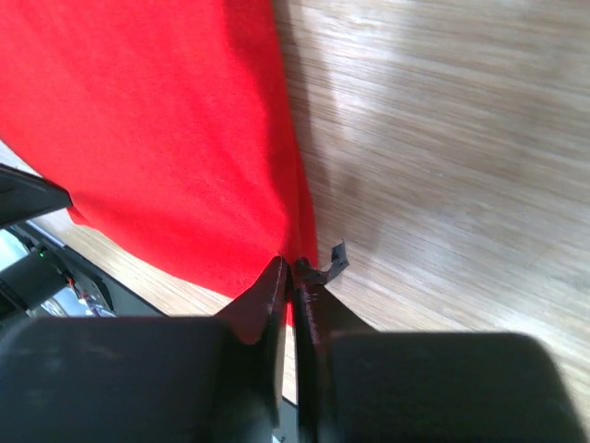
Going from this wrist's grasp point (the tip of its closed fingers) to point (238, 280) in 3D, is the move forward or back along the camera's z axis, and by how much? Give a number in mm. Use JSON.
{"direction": "forward", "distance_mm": 48}

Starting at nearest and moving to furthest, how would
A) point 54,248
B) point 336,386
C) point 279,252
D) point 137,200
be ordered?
point 336,386
point 279,252
point 137,200
point 54,248

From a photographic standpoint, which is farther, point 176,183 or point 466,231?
point 176,183

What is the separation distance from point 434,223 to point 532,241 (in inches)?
1.15

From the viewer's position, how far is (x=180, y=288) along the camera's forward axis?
0.998 feet

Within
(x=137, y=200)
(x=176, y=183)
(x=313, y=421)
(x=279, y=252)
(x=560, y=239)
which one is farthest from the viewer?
(x=137, y=200)

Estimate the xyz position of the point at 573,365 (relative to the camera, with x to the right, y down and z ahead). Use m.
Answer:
(0.098, 0.051, 0.126)

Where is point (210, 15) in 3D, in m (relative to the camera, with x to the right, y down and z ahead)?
(-0.028, -0.067, 0.117)

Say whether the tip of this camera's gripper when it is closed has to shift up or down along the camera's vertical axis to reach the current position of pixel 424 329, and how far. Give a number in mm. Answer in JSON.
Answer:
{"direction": "down", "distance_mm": 30}

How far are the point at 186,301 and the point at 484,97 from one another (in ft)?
0.926

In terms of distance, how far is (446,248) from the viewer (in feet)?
0.420

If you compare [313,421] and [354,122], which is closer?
[313,421]

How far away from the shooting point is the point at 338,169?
0.135 meters

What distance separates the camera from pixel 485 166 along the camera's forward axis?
0.104 m

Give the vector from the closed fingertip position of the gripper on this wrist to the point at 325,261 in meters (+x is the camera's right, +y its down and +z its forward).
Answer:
(0.017, 0.001, 0.021)

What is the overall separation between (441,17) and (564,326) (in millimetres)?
106

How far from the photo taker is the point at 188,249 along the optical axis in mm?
215

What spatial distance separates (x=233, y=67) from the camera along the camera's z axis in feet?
0.409

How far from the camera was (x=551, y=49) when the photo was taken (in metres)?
0.081

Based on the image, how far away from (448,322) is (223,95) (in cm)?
12.8

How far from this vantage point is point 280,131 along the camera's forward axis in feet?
0.434

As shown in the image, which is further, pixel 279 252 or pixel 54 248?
pixel 54 248

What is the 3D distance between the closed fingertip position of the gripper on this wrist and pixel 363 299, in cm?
4.6

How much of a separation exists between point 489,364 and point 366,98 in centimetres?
9.5

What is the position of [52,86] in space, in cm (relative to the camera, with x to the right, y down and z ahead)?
(-13.8, -7.6, 20.2)

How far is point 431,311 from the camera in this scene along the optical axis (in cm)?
15.0

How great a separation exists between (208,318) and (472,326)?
137 millimetres
